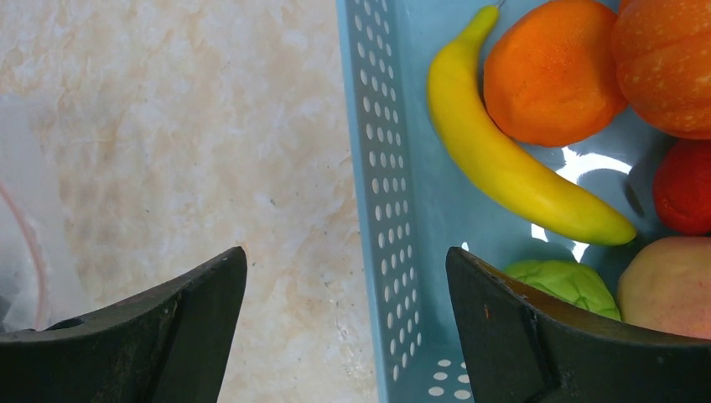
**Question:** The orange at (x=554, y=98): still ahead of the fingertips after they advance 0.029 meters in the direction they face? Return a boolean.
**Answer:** True

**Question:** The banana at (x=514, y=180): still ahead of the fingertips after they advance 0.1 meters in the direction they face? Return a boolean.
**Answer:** False

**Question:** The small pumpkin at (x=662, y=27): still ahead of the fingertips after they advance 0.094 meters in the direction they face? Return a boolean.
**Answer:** False

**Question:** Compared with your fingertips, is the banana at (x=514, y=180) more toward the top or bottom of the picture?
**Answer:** The banana at (x=514, y=180) is nearer the top of the picture than the fingertips.

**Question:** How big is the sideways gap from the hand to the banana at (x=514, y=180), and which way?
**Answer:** Roughly 0.092 meters to the right for the banana at (x=514, y=180).

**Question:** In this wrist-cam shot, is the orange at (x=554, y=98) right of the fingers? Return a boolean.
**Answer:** True

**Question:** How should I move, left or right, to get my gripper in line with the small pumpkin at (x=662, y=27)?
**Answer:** Right, judging by the image.

